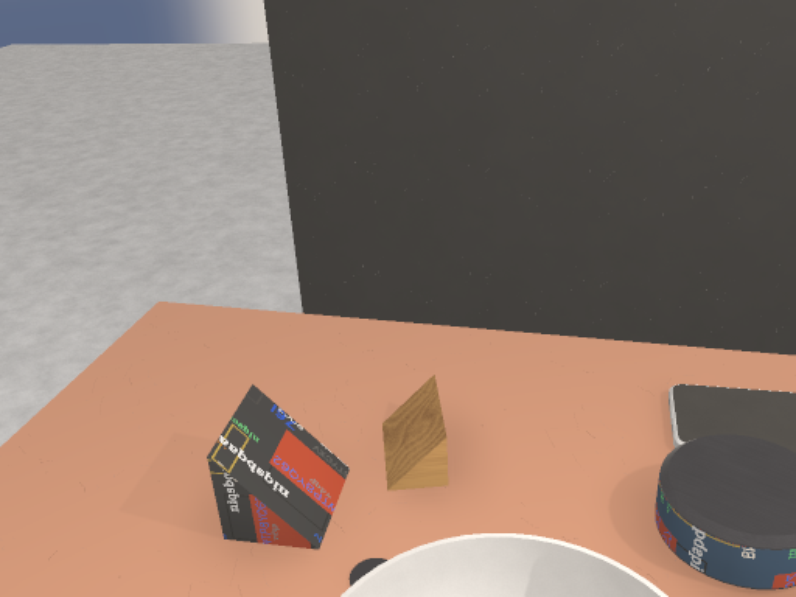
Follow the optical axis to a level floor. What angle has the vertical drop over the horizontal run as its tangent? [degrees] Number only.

28

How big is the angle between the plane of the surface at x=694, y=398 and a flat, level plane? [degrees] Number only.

0

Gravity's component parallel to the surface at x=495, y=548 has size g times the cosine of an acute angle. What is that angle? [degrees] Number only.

1

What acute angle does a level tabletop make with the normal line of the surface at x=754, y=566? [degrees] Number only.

0

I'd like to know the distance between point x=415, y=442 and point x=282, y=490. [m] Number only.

0.09

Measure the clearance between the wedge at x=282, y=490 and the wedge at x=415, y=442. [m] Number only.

0.02

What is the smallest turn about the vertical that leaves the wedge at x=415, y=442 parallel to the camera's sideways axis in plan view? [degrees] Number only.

86

